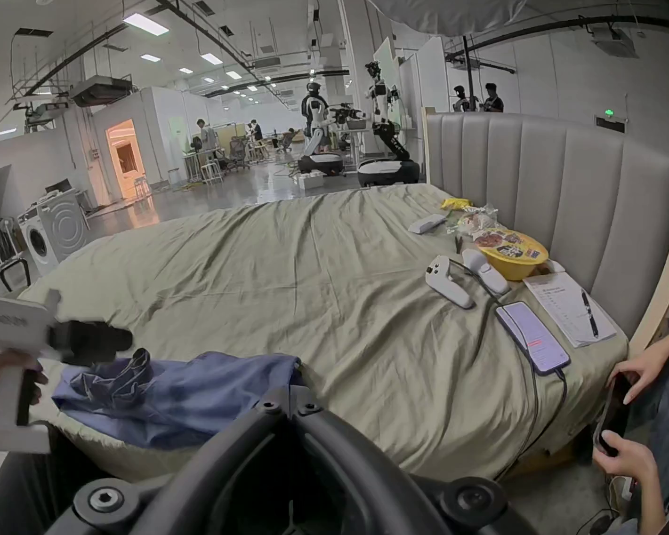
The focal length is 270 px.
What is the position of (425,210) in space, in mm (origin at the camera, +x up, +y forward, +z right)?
(203, 924, 331)

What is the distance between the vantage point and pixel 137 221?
349.2cm

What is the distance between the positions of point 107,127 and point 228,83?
3658 millimetres

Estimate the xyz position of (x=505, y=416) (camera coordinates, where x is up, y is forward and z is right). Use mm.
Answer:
(-187, 271, 232)

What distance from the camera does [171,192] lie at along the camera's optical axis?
5.201 meters

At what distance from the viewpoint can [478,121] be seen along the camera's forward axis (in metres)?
0.747

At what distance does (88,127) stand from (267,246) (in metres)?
8.400

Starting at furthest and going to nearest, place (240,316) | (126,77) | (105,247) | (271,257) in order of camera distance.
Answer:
(126,77) > (105,247) > (271,257) > (240,316)

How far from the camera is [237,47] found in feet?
17.872

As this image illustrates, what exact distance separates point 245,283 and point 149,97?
771.0 centimetres

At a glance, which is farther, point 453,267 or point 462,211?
point 462,211

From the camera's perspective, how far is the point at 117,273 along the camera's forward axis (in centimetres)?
68.4

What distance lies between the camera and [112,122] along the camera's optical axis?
4.832 m

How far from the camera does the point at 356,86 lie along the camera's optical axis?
191.53 inches

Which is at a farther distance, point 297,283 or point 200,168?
point 200,168

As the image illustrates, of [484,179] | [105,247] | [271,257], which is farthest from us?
[105,247]

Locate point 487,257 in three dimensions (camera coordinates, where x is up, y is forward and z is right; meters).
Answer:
(0.024, 0.529, 0.335)

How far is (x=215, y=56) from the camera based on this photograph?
533.2 cm

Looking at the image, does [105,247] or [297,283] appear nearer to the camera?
[297,283]

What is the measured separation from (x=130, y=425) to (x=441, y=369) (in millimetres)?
441

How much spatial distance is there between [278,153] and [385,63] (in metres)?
3.728

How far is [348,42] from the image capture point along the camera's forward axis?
4518 mm

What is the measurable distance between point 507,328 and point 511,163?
52.7cm
